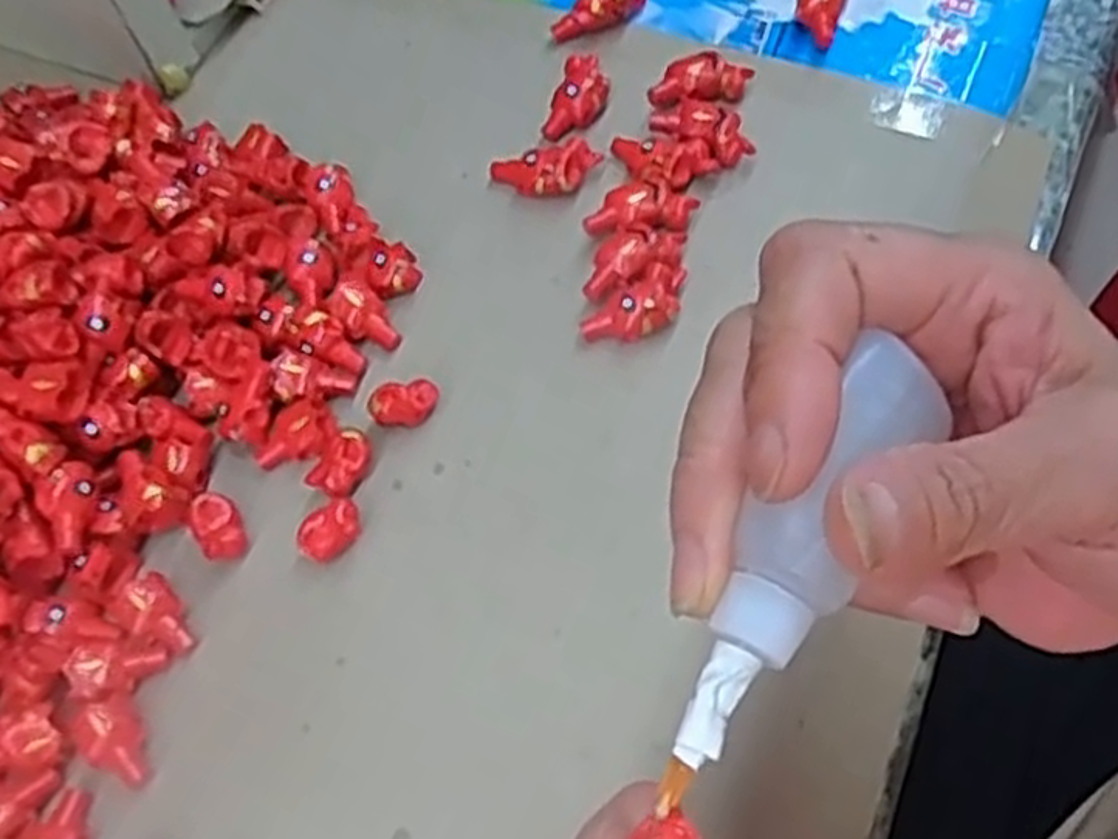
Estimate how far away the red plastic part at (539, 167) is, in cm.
39.3
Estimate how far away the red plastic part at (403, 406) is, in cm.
34.7
